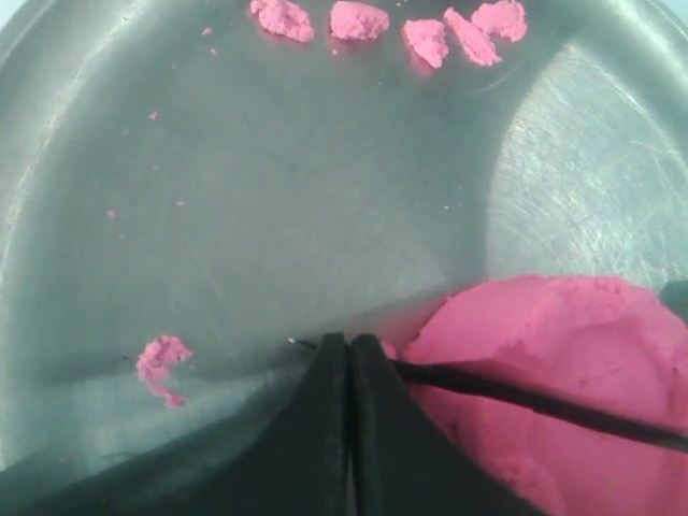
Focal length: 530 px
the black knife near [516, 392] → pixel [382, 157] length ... 7.2cm.
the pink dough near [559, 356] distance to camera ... 11.5cm.
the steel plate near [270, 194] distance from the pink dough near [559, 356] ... 7.8cm.
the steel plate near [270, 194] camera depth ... 13.5cm.
